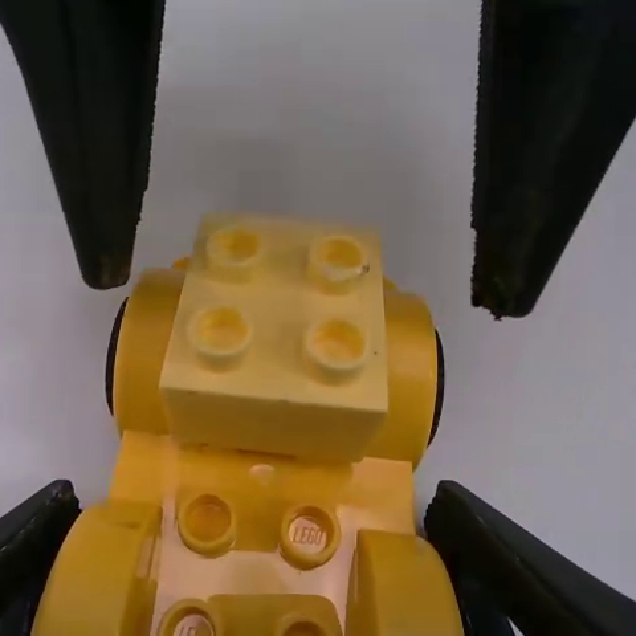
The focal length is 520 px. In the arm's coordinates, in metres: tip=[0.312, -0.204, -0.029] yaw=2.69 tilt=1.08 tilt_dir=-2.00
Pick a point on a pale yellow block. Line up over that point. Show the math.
Pale yellow block: at (273, 345)
Where the gripper would land: (251, 510)
Error right in the picture: about 0.005 m
Error up in the picture: about 0.016 m
Picture right, in the arm's axes = (cos(yaw), sin(yaw)) = (cos(2.69), sin(2.69)) = (-0.900, 0.436)
Picture up, in the arm's axes = (-sin(yaw), cos(yaw)) = (-0.436, -0.900)
Move = error right * picture right + error up * picture up = 0.005 * (-0.900, 0.436) + 0.016 * (-0.436, -0.900) = (-0.011, -0.012) m
Goal = tip + move = (0.312, -0.204) + (-0.011, -0.012) = (0.301, -0.216) m
Length of the move = sqrt((-0.011)^2 + (-0.012)^2) = 0.016 m
Lined up already (within 0.02 m)? 0.016 < 0.02, so yes
